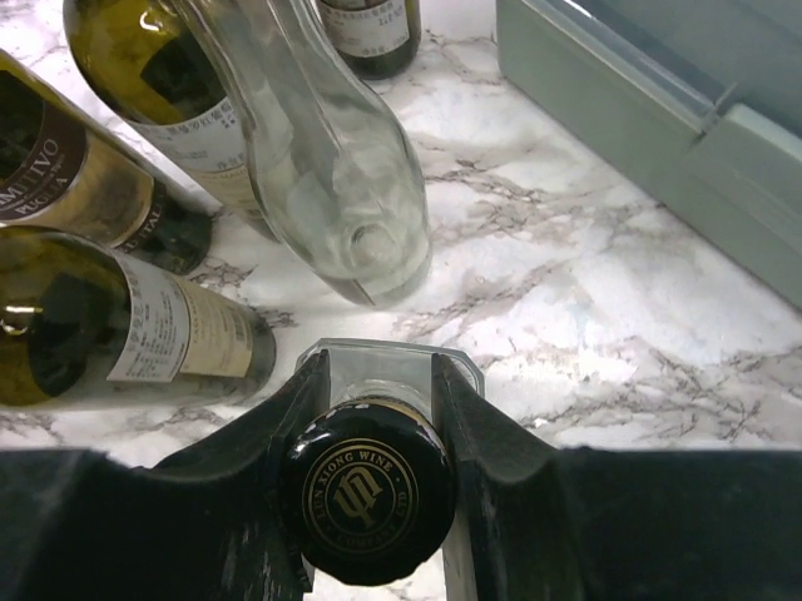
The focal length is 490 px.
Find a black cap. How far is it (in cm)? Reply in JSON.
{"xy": [366, 491], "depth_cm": 8.4}
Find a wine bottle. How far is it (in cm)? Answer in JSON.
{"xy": [134, 53], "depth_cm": 18.7}
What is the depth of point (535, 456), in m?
0.074
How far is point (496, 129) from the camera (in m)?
0.385
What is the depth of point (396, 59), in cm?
37.8
